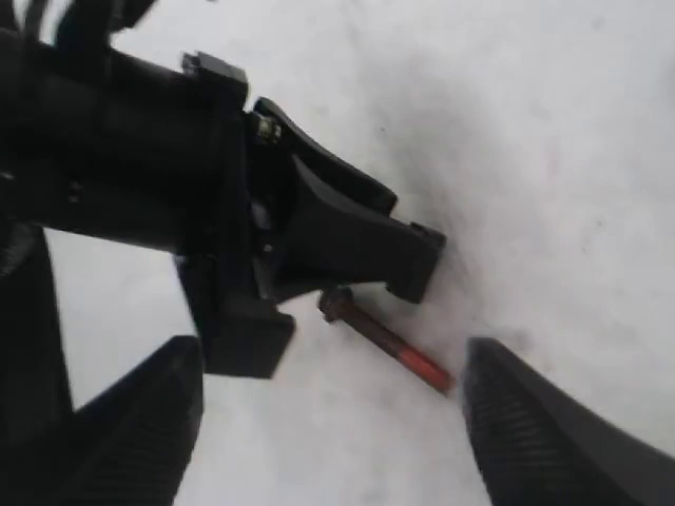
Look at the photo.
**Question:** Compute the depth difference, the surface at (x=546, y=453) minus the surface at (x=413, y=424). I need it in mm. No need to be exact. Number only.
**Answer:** -163

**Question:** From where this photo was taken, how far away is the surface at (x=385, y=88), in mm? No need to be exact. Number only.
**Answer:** 279

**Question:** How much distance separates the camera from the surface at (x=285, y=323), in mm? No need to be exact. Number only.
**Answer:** 140

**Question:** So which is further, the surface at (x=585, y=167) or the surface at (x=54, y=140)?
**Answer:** surface at (x=585, y=167)

